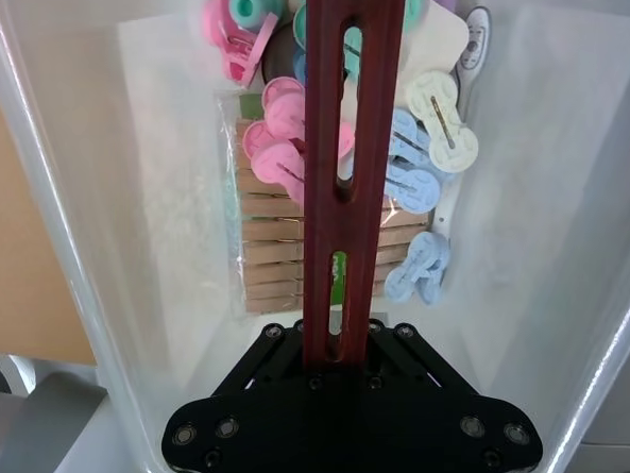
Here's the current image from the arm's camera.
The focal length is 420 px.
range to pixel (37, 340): 455 mm
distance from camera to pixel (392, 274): 292 mm
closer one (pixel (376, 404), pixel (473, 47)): pixel (376, 404)
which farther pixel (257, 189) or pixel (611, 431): pixel (611, 431)
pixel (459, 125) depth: 233 mm
